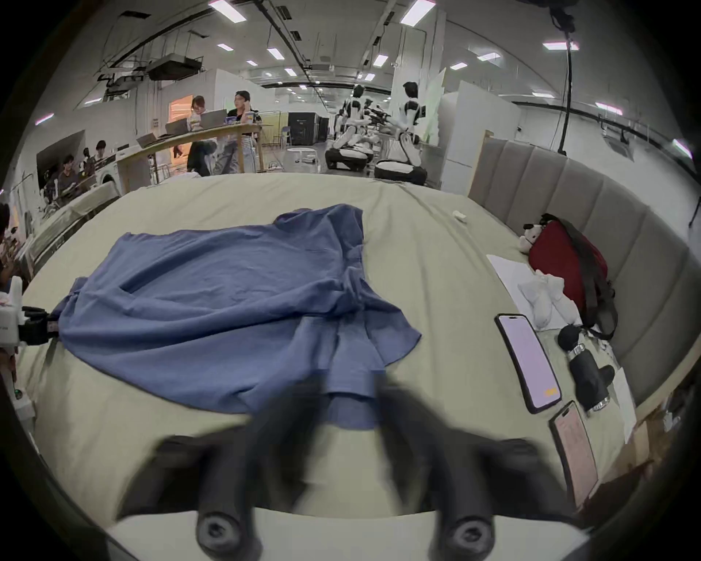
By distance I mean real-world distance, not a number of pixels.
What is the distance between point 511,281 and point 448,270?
0.523 ft

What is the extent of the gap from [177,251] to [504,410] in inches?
20.52

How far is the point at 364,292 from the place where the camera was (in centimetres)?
25.0

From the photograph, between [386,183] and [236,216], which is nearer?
[236,216]

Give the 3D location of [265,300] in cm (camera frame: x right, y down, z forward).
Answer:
(-9.2, 2.1, 21.3)

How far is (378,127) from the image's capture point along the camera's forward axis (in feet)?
9.502

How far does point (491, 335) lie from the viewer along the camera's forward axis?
240 mm

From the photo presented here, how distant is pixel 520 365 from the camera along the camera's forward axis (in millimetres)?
198

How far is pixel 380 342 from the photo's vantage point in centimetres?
22.1

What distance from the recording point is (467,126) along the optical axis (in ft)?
6.415

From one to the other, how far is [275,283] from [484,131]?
44.03 inches

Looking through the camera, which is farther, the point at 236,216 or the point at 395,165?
the point at 395,165

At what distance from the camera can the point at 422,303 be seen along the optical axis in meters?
0.277

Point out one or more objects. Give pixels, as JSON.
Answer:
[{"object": "red bag", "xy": [562, 261]}]

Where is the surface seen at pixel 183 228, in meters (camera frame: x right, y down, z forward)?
(-0.389, -0.122, 0.374)

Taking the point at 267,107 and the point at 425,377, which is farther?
the point at 267,107

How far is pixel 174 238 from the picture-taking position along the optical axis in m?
0.318

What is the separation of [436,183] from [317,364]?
3.183m
